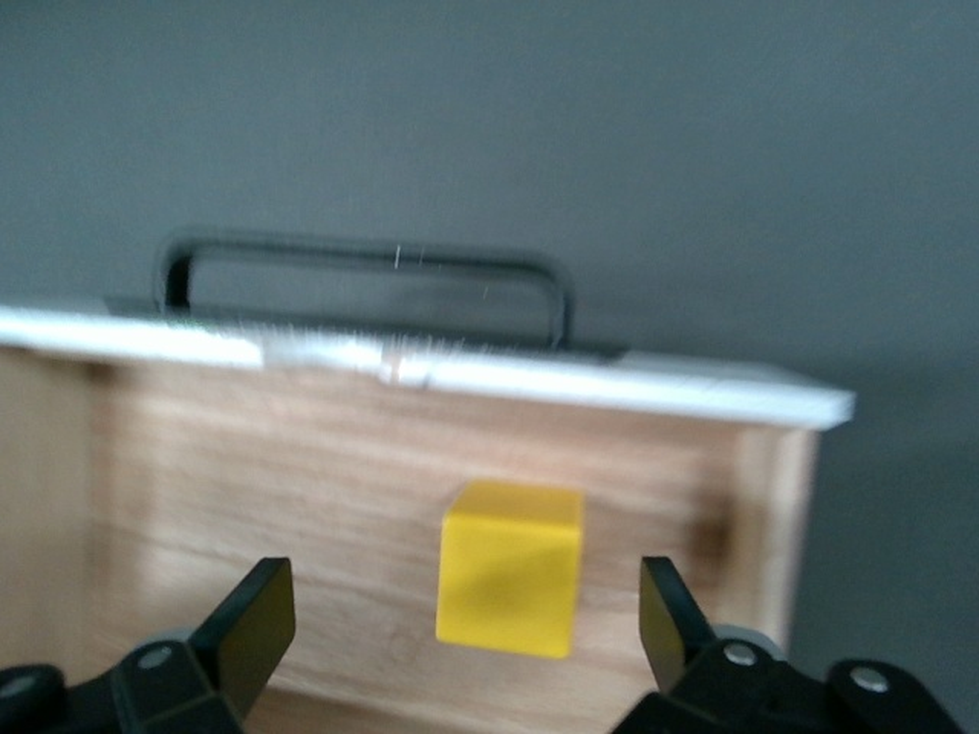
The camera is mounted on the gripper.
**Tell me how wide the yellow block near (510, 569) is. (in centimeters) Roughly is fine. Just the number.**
5

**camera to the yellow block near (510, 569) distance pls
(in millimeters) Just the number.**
194

